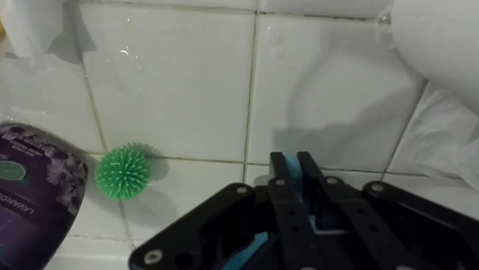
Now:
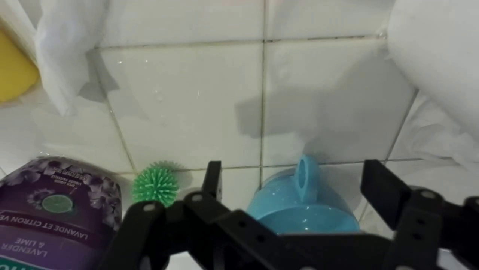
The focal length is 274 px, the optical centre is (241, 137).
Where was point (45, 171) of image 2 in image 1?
[4, 135]
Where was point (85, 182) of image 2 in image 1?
[47, 154]
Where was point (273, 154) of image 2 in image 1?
[259, 149]
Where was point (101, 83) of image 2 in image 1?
[77, 41]
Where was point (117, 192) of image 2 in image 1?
[82, 172]
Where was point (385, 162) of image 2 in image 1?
[383, 175]
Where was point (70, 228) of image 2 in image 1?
[15, 198]
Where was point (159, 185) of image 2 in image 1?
[127, 165]
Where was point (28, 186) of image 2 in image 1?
out of view
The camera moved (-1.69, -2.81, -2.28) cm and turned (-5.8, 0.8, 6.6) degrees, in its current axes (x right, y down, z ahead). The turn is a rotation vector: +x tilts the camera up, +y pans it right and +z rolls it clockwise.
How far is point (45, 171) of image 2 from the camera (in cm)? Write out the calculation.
Match in image 1: (4, 135)
Lens distortion: small
With the camera's turn undone = (4, 135) rotated by (5.8, -0.8, -6.6) degrees = (-3, 135)
Shift in x = -3 - 45 = -48 px
Pixels from centre = -3 - 241 = -244 px
Depth = (focal length × move right - pixels from centre × move ahead) / shift = (274 × (-1.69) - (-244) × (-2.28)) / (-48) = (-463.06 - 556.32) / (-48) = -1019.38 / (-48) = 21.2 cm
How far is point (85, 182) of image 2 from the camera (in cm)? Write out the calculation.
Match in image 1: (47, 154)
Lens distortion: small
With the camera's turn undone = (47, 154) rotated by (5.8, -0.8, -6.6) degrees = (44, 149)
Shift in x = 44 - 85 = -41 px
Pixels from centre = 44 - 241 = -197 px
Depth = (focal length × move right - pixels from centre × move ahead) / shift = (274 × (-1.69) - (-197) × (-2.28)) / (-41) = (-463.06 - 449.16) / (-41) = -912.22 / (-41) = 22.2 cm
